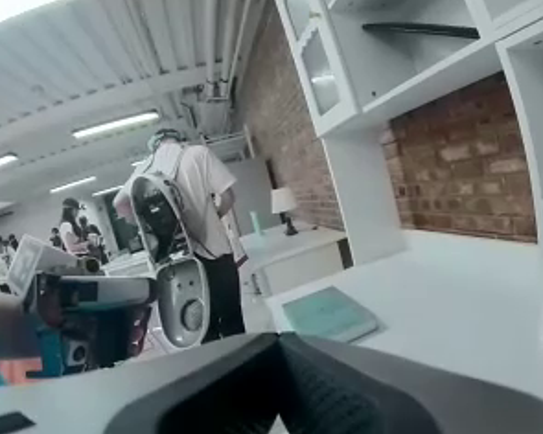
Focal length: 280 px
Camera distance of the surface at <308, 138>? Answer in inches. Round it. 72 inches.
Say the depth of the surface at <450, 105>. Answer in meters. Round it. 0.71 meters.
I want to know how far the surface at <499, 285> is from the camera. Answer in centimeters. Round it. 55 centimeters.
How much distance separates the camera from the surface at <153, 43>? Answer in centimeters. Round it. 246 centimeters.
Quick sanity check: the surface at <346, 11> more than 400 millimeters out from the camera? Yes.
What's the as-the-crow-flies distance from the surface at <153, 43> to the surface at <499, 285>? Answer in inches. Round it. 129 inches.
